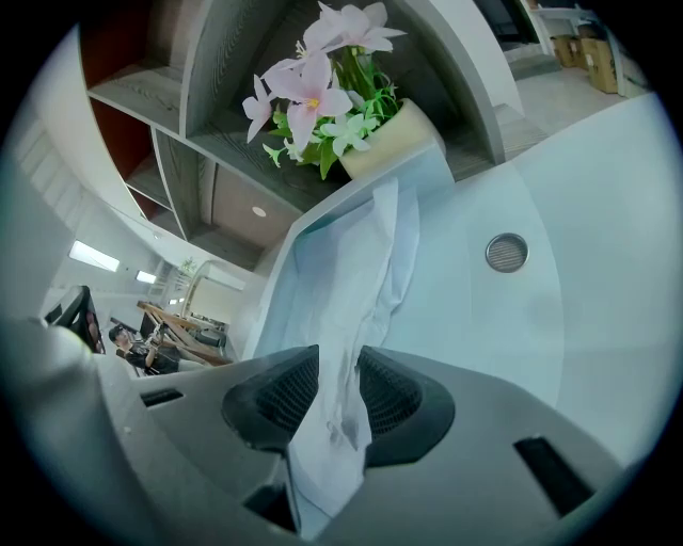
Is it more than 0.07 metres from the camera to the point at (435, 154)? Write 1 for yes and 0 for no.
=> 1
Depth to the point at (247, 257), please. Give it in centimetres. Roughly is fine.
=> 71 centimetres
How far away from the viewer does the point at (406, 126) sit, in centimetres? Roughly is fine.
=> 11 centimetres
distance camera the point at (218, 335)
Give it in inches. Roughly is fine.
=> 116 inches
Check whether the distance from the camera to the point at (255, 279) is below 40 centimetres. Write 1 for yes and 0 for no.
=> 0
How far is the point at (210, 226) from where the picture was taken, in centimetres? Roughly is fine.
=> 60 centimetres
